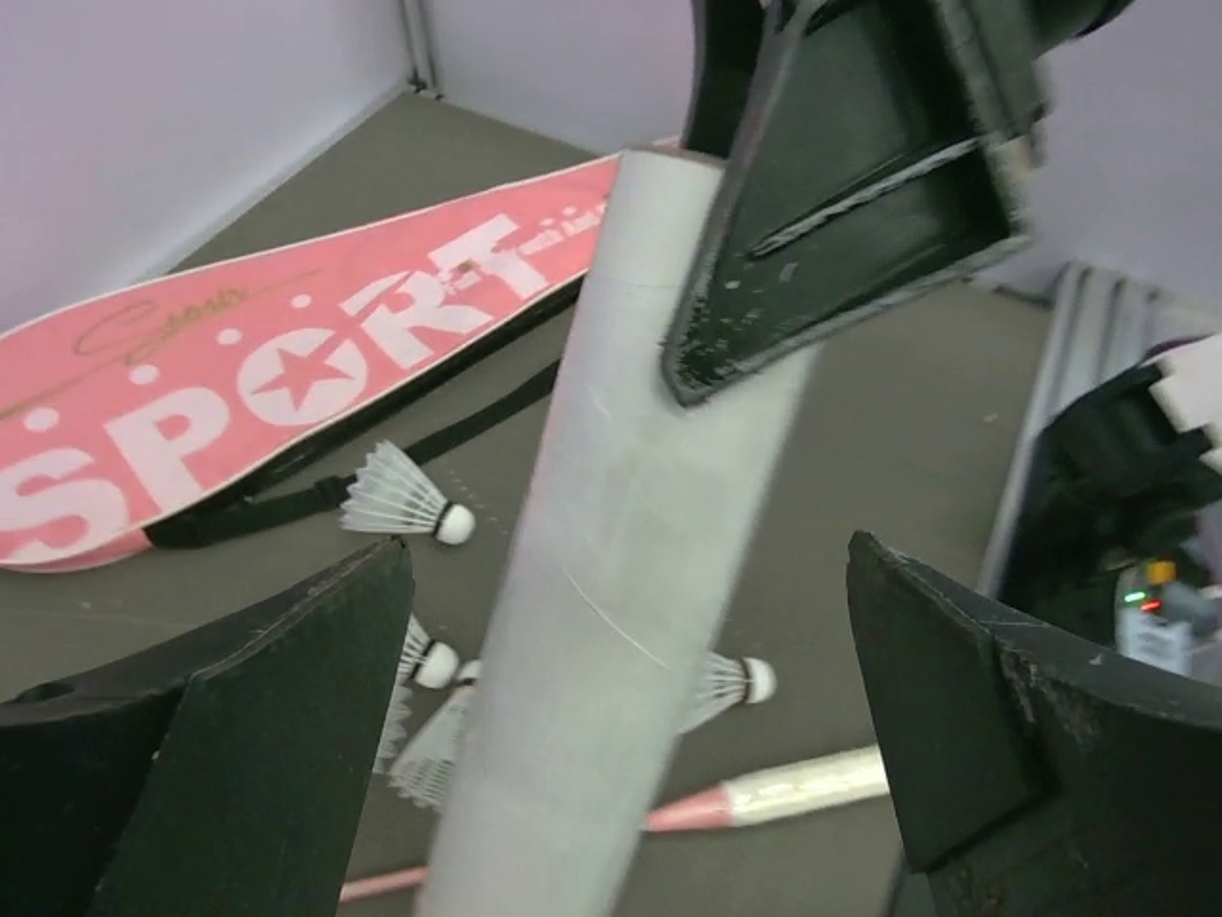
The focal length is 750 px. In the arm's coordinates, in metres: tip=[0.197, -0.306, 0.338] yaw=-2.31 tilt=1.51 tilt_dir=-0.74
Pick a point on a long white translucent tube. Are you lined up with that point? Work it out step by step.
Long white translucent tube: at (646, 495)
Spot straight below the gripper: (624, 662)
Offset right in the image ≈ 0.005 m
Offset up in the image ≈ 0.029 m
Image right, in the arm's axes = (cos(yaw), sin(yaw)) = (cos(-2.31), sin(-2.31)) = (-0.674, -0.739)
Image up, in the arm's axes = (-sin(yaw), cos(yaw)) = (0.739, -0.674)
Move = offset right · image right + offset up · image up = 0.005 · (-0.674, -0.739) + 0.029 · (0.739, -0.674) = (0.018, -0.023) m
Goal = tip + move = (0.197, -0.306) + (0.018, -0.023) = (0.215, -0.329) m
Distance to move = √(0.018² + (-0.023)²) = 0.029 m
Lined up (within 0.02 m)? 0.029 ≥ 0.02, so no
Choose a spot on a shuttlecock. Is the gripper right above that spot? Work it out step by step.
Shuttlecock: at (392, 497)
Spot straight below the gripper: (624, 662)
Offset right in the image ≈ -0.151 m
Offset up in the image ≈ 0.194 m
Image right, in the arm's axes = (cos(yaw), sin(yaw)) = (cos(-2.31), sin(-2.31)) = (-0.674, -0.739)
Image up, in the arm's axes = (-sin(yaw), cos(yaw)) = (0.739, -0.674)
Move = offset right · image right + offset up · image up = -0.151 · (-0.674, -0.739) + 0.194 · (0.739, -0.674) = (0.245, -0.019) m
Goal = tip + move = (0.197, -0.306) + (0.245, -0.019) = (0.442, -0.325) m
Distance to move = √(0.245² + (-0.019)²) = 0.246 m
Lined up (within 0.02 m)? 0.246 ≥ 0.02, so no
